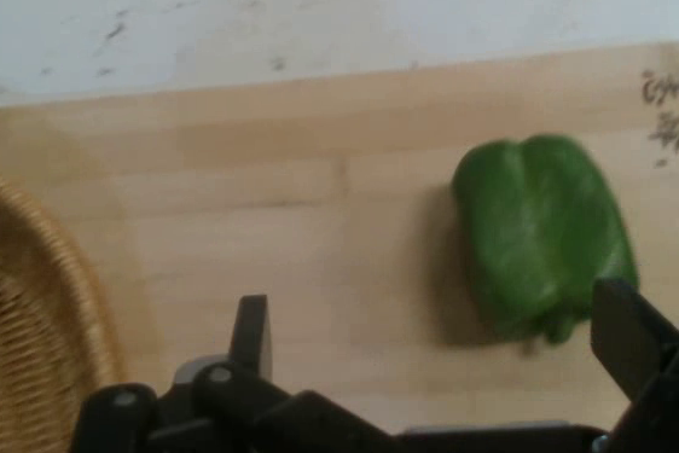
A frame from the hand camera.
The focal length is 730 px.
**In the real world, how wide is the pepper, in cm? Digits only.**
6.2

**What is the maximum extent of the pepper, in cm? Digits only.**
8.8

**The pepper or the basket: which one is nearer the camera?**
pepper

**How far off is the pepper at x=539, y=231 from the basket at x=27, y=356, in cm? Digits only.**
24.7

